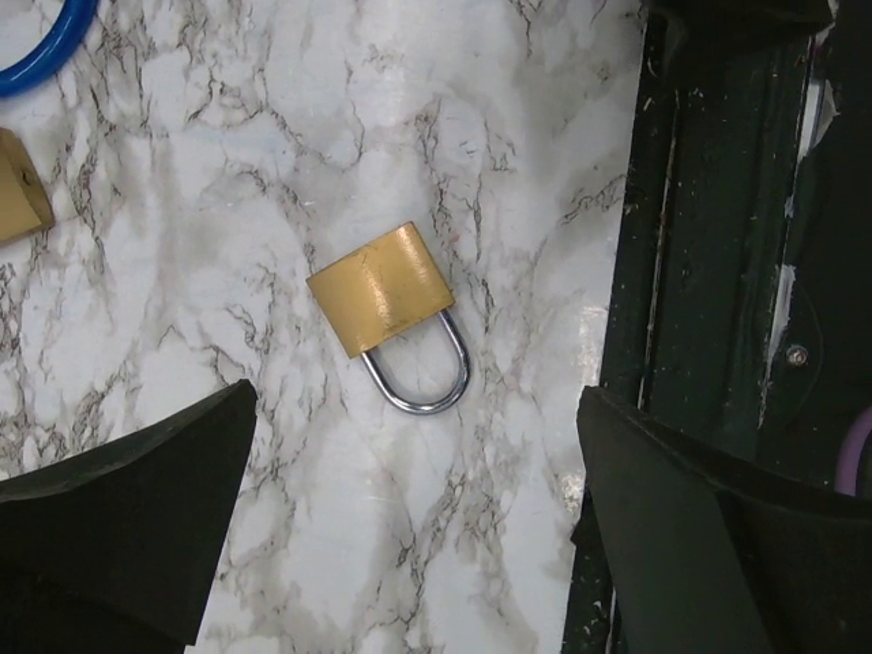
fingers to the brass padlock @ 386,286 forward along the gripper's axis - 4.7 in
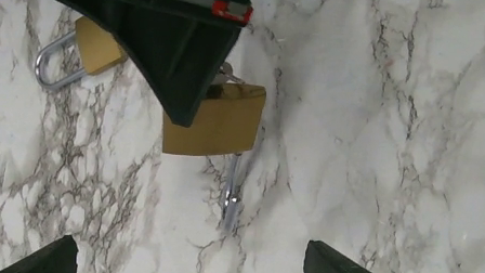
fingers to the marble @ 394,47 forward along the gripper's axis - 7.6 in
